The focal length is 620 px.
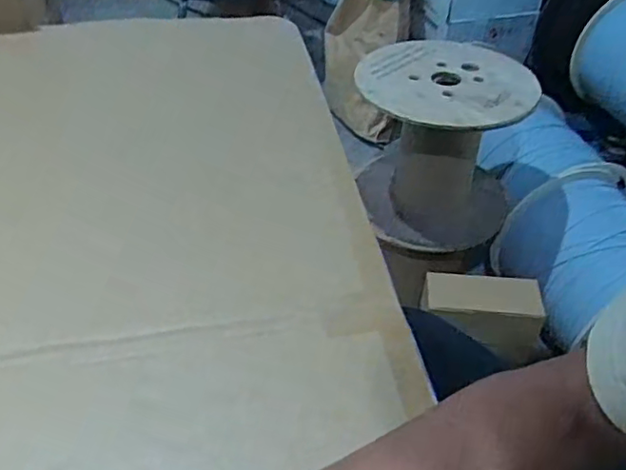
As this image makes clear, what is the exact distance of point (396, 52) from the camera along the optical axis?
123.9 cm

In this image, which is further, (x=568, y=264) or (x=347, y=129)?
(x=347, y=129)

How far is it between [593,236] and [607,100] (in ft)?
1.747

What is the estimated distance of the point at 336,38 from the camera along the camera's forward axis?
193.7 cm

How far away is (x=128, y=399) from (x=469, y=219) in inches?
40.36

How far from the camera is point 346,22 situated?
1.928 m

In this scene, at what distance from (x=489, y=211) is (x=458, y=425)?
1.036 metres

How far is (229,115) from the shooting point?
1.108 meters

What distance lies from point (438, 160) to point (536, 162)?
26.3 centimetres

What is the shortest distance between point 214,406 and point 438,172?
97.9cm

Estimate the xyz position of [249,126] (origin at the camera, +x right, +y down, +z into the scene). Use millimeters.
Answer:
(-116, -200, 1134)

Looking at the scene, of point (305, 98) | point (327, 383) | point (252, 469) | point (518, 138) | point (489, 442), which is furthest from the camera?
point (518, 138)

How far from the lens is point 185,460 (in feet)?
1.425

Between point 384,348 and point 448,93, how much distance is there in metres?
0.758

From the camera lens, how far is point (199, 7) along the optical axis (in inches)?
83.46

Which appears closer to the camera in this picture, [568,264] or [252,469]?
[252,469]

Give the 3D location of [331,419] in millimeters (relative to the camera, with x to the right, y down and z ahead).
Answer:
(14, 136, 455)

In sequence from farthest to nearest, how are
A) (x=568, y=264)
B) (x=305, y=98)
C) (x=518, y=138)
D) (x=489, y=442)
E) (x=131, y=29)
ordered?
(x=518, y=138), (x=568, y=264), (x=305, y=98), (x=131, y=29), (x=489, y=442)

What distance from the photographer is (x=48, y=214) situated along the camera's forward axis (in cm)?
91.7

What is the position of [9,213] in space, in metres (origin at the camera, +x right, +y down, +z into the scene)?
(-0.441, -0.031, 0.897)

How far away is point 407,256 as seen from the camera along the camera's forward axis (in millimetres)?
1291

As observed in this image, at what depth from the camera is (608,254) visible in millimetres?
1219

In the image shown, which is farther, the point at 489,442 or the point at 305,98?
the point at 305,98
